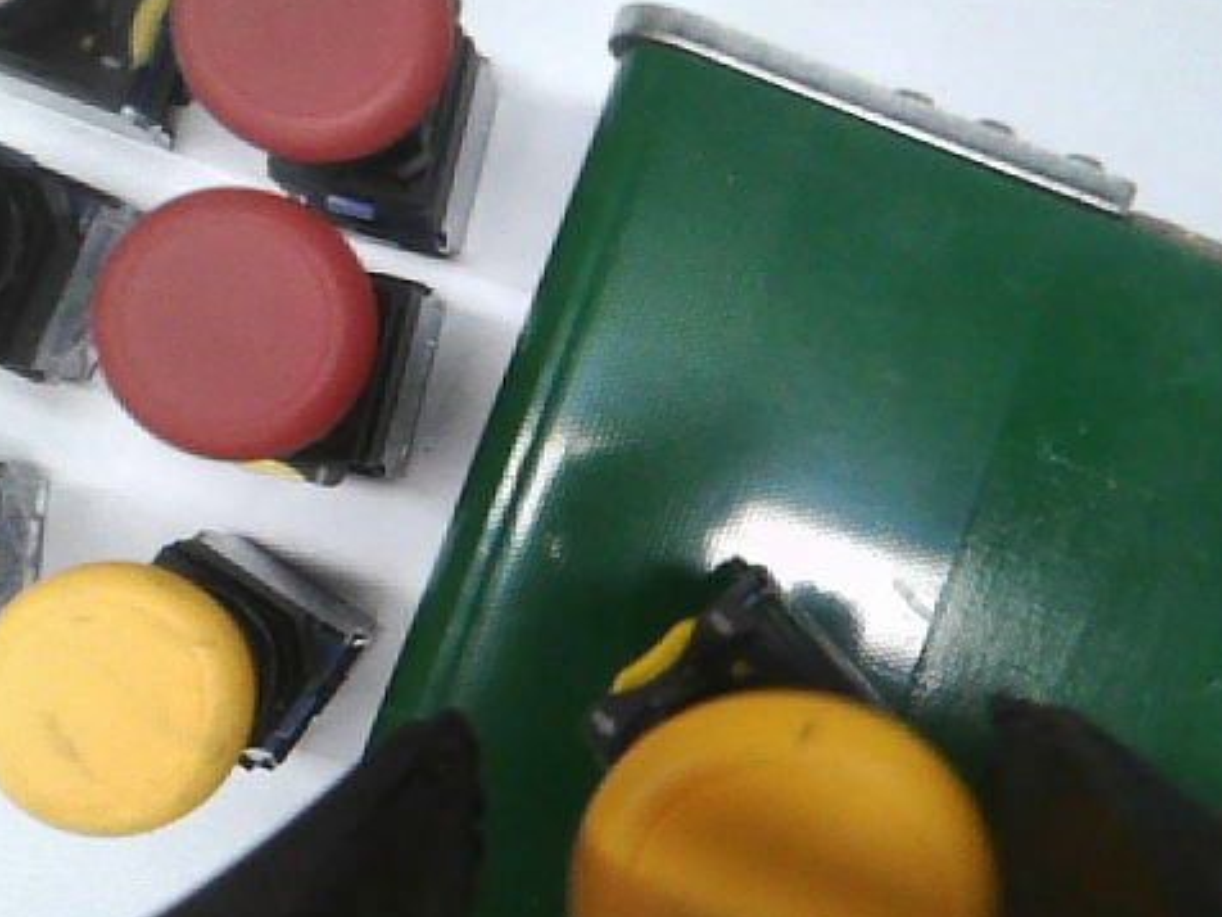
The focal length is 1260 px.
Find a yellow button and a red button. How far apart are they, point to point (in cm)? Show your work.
Yellow button: at (114, 692), depth ≈ 17.5 cm
Red button: at (232, 304), depth ≈ 17.6 cm
Difference in the image plane ≈ 5.6 cm
Depth difference = 17.6 − 17.5 = 0.1 cm
Distance = √(difference in the image plane² + depth difference²) = √(5.6² + 0.1²) = 5.6 cm
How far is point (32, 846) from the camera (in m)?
0.248
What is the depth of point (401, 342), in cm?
21.9
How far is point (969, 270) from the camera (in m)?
0.189
